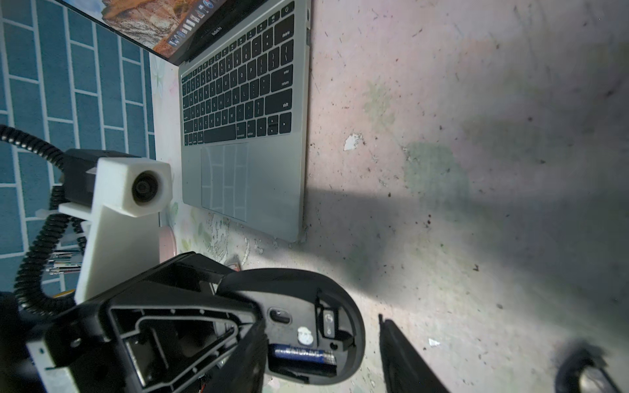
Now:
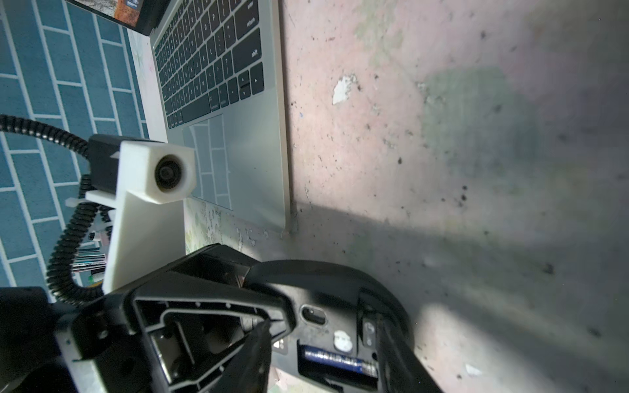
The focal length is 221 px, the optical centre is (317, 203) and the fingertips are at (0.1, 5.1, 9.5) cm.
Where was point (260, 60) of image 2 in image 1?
[289, 110]
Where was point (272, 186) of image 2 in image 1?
[288, 204]
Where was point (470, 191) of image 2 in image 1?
[433, 218]
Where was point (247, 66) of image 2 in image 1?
[277, 112]
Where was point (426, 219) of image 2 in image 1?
[405, 235]
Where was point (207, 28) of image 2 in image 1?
[243, 76]
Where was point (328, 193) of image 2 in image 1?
[334, 213]
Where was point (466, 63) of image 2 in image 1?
[431, 141]
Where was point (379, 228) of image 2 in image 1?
[372, 240]
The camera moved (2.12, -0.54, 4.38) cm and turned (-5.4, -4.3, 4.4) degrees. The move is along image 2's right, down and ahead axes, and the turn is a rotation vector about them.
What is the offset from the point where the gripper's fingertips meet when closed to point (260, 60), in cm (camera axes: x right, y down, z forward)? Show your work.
In image 1: (289, 110)
Lens distortion: small
Corrected for the turn = (289, 110) rotated by (5.4, 4.3, -4.4) degrees = (297, 87)
Parallax in x = 297 - 260 = 37 px
Pixels from centre = 297 - 317 = -20 px
Depth = (focal length × move right - pixels from centre × move ahead) / parallax = (221 × 2.12 - (-20) × 4.38) / 37 = (468.52 - (-87.6)) / 37 = 556.12 / 37 = 15.0 cm
Right of the camera ≈ -3.9 cm
Down from the camera ≈ -9.0 cm
From the fingertips = (right, down, depth) - fingertips = (-3.9, -9.0, 15.0) - (0.1, 5.1, 9.5) = (-4.0, -14.1, 5.5) cm
If I closed now, would that point be between the fingertips? no
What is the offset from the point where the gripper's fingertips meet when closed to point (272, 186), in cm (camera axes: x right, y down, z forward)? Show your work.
In image 1: (288, 204)
Lens distortion: small
Corrected for the turn = (288, 204) rotated by (5.4, 4.3, -4.4) degrees = (304, 185)
Parallax in x = 304 - 272 = 32 px
Pixels from centre = 304 - 317 = -13 px
Depth = (focal length × move right - pixels from centre × move ahead) / parallax = (221 × 2.12 - (-13) × 4.38) / 32 = (468.52 - (-56.94)) / 32 = 525.46 / 32 = 16.4 cm
Right of the camera = (x - centre x) × depth / focal length = (272 - 317) × 16.4 / 221 = -3.3 cm
Down from the camera = (y - centre y) × depth / focal length = (186 - 203) × 16.4 / 221 = -1.3 cm
From the fingertips = (right, down, depth) - fingertips = (-3.3, -1.3, 16.4) - (0.1, 5.1, 9.5) = (-3.4, -6.4, 6.9) cm
If I closed now, would that point be between the fingertips? no
